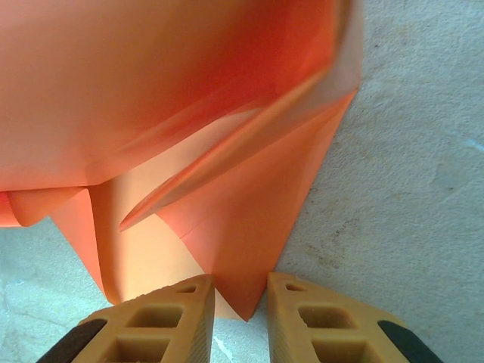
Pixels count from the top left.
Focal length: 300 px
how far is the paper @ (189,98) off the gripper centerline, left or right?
left 1.4 cm
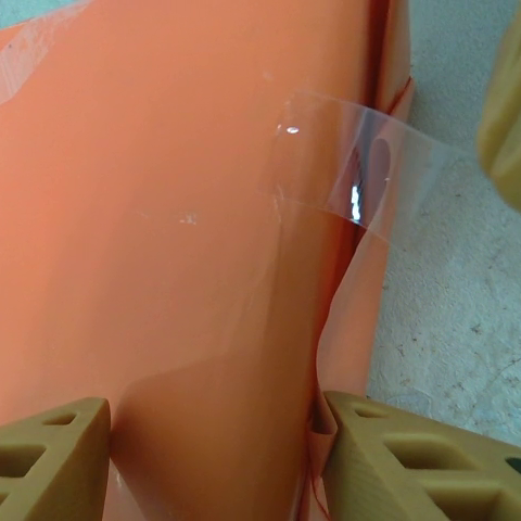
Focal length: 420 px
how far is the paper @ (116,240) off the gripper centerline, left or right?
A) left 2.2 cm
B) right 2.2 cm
A
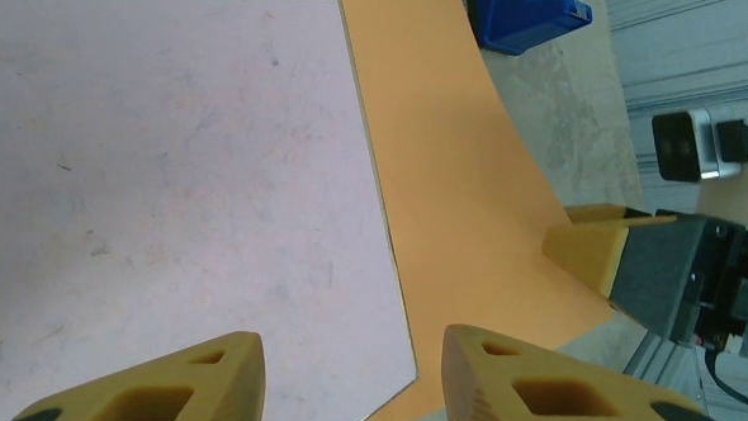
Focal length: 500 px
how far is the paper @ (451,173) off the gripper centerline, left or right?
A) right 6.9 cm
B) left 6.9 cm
A
